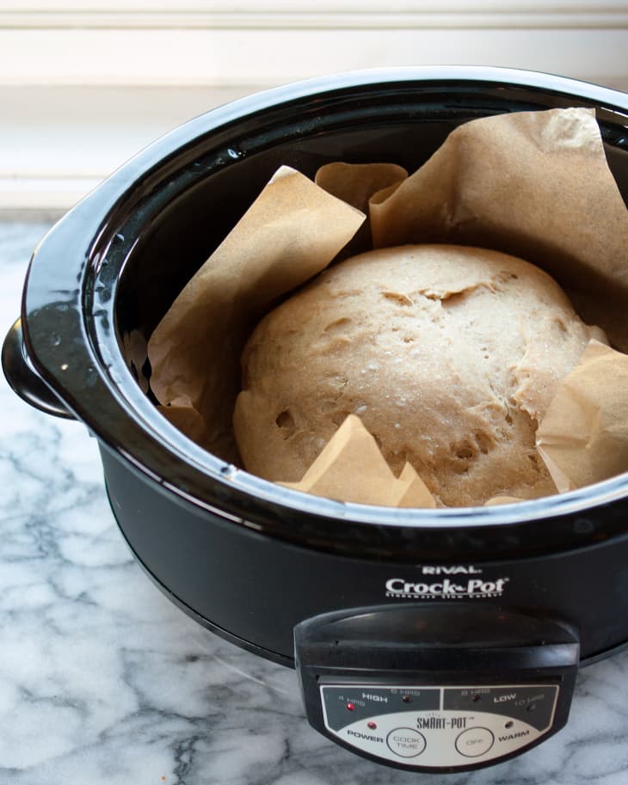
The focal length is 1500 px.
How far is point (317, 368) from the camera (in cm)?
73.3
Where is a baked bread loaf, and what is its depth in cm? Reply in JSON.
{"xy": [415, 369], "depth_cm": 71.8}
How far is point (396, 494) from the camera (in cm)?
63.0
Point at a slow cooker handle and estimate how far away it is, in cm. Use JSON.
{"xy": [436, 683], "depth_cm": 62.3}
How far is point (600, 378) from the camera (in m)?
0.682
